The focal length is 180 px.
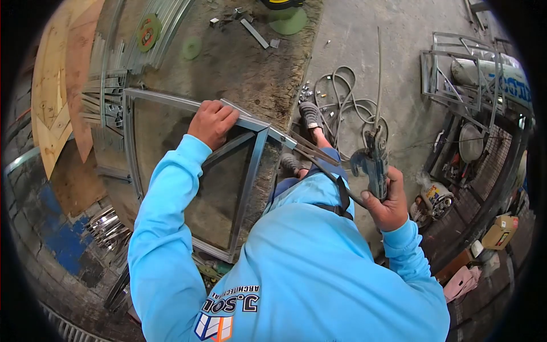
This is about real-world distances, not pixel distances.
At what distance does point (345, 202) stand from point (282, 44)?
0.428 meters

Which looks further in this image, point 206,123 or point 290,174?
point 290,174

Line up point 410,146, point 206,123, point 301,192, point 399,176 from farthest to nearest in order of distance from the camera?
1. point 410,146
2. point 301,192
3. point 206,123
4. point 399,176

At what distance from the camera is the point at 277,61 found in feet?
1.181

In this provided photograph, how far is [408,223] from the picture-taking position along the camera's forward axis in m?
0.239

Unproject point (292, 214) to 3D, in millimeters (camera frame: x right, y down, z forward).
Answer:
(40, 91, 352)

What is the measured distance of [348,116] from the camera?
1.063 meters

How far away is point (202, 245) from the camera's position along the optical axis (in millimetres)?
715

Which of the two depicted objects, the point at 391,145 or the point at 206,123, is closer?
the point at 206,123

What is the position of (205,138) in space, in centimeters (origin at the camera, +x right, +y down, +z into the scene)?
(-14.2, -6.5, 34.5)

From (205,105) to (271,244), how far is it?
313mm

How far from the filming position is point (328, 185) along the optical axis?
496mm

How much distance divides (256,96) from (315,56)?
0.769m

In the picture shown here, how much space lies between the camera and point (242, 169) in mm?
525

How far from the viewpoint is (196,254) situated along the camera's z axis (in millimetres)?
867

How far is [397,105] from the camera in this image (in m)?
0.882

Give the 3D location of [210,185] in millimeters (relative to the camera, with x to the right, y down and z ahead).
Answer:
(-215, 54, 569)

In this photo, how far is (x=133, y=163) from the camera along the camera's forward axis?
0.567m

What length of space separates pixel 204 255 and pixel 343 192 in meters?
0.859

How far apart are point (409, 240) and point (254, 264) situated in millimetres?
292

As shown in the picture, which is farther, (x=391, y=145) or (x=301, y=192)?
(x=391, y=145)

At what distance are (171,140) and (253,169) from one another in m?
0.334

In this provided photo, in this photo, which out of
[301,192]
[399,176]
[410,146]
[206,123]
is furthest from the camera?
[410,146]
